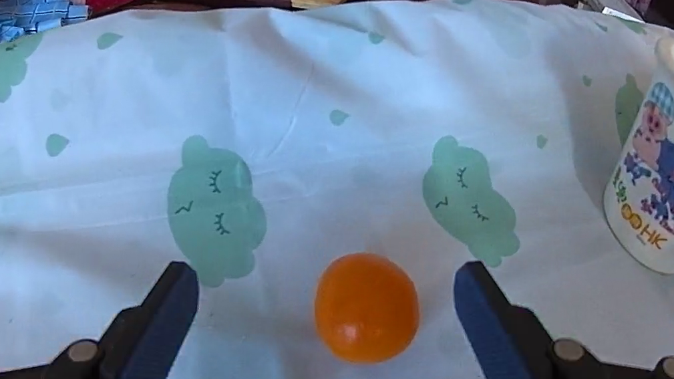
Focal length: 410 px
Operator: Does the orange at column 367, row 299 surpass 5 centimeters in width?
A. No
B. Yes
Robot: A
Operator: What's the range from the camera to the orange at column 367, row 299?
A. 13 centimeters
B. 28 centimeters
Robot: A
